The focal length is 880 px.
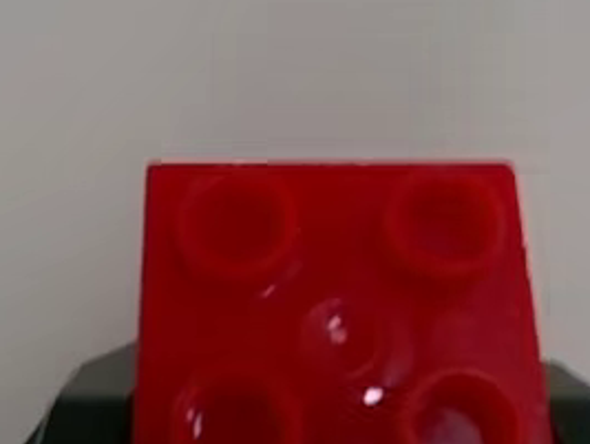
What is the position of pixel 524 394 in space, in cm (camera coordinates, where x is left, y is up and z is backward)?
(-1.8, -1.4, -7.0)

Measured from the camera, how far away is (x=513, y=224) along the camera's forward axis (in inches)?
2.98

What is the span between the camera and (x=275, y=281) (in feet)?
0.231

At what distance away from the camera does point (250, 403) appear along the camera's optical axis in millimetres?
67

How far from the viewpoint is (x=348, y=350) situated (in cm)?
7.0

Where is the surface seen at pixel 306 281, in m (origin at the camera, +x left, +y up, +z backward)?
(-0.001, -0.005, -0.071)

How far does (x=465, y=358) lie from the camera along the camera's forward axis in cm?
7.1

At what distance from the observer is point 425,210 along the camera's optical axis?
0.241 ft

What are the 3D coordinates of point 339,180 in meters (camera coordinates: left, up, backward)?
(-0.004, 0.003, -0.074)

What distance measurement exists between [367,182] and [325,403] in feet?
0.061

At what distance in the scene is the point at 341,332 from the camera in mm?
71

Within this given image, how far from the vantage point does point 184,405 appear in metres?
0.065

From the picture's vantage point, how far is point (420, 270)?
71 millimetres
